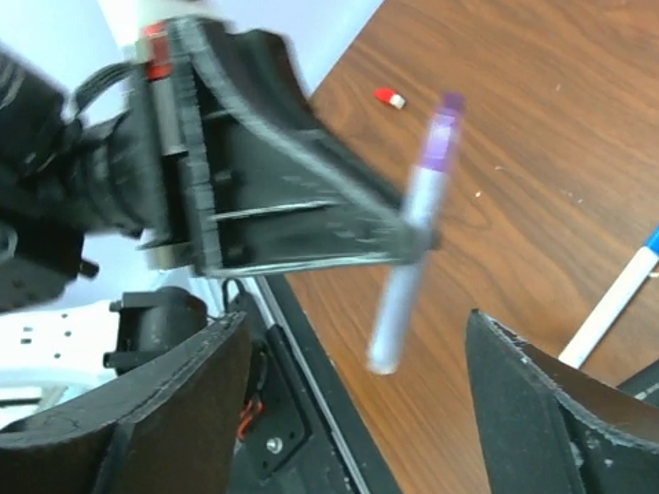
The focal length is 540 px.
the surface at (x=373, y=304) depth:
47.3 cm
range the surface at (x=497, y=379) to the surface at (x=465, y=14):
49.8 cm
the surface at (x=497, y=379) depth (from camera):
11.1 cm
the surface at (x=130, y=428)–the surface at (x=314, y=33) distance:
65.8 cm
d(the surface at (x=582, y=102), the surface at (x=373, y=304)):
23.3 cm
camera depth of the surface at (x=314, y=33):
66.7 cm
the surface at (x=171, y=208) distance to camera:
21.3 cm
